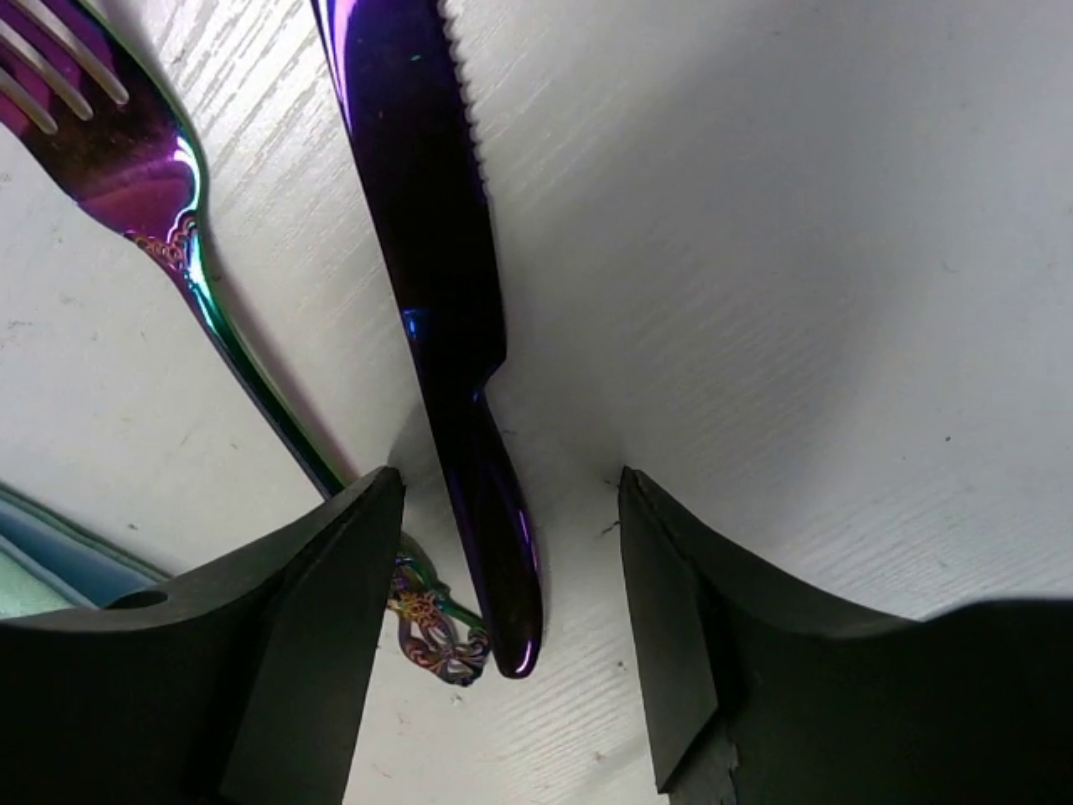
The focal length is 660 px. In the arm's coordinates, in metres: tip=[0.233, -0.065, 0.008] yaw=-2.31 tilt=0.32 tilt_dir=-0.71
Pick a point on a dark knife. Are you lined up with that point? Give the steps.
Dark knife: pixel (389, 49)
Where the gripper would land: (509, 485)
Error right in the picture ≈ -0.016 m
Error up in the picture ≈ 0.088 m
Picture right, in the arm's axes = (cos(yaw), sin(yaw)) = (cos(-2.31), sin(-2.31)) = (-0.674, -0.739)
Picture up, in the arm's axes = (-sin(yaw), cos(yaw)) = (0.739, -0.674)
Move = error right * picture right + error up * picture up = -0.016 * (-0.674, -0.739) + 0.088 * (0.739, -0.674) = (0.076, -0.047) m
Target = tip + move = (0.233, -0.065) + (0.076, -0.047) = (0.309, -0.112) m
Length of the move = sqrt(0.076^2 + (-0.047)^2) = 0.089 m
Lined up (within 0.02 m)? 0.089 >= 0.02, so no
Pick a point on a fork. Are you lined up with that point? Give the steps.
Fork: pixel (113, 141)
Where the gripper would land: (509, 485)
Error right in the picture ≈ -0.063 m
Error up in the picture ≈ 0.075 m
Picture right, in the arm's axes = (cos(yaw), sin(yaw)) = (cos(-2.31), sin(-2.31)) = (-0.674, -0.739)
Picture up, in the arm's axes = (-sin(yaw), cos(yaw)) = (0.739, -0.674)
Move = error right * picture right + error up * picture up = -0.063 * (-0.674, -0.739) + 0.075 * (0.739, -0.674) = (0.098, -0.004) m
Target = tip + move = (0.233, -0.065) + (0.098, -0.004) = (0.331, -0.069) m
Length of the move = sqrt(0.098^2 + (-0.004)^2) = 0.098 m
Lined up (within 0.02 m)? 0.098 >= 0.02, so no
